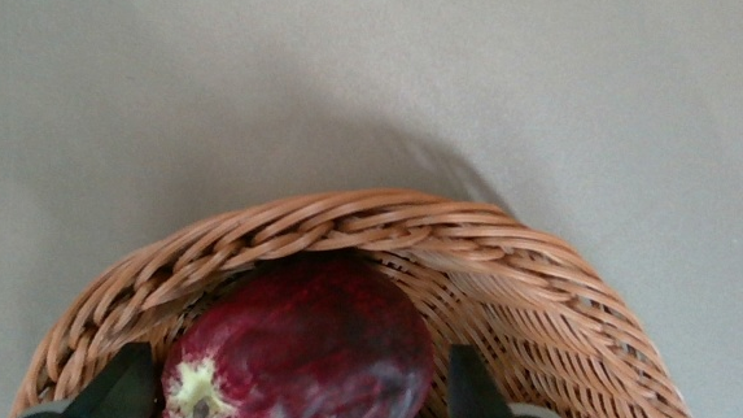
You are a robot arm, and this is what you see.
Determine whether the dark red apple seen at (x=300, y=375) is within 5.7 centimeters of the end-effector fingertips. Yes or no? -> yes
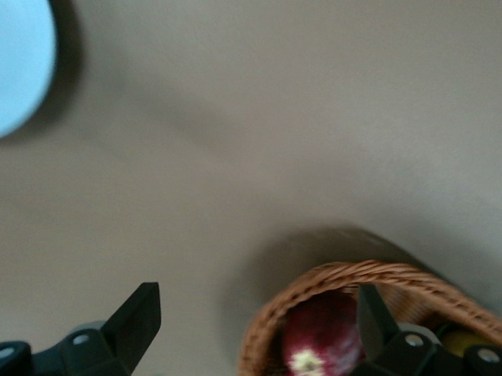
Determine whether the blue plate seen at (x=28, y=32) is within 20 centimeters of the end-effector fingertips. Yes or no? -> no
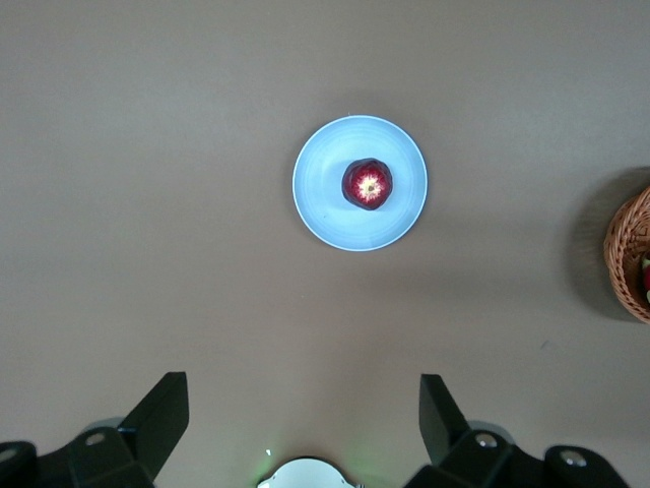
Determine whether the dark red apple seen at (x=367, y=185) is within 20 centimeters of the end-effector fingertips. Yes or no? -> no
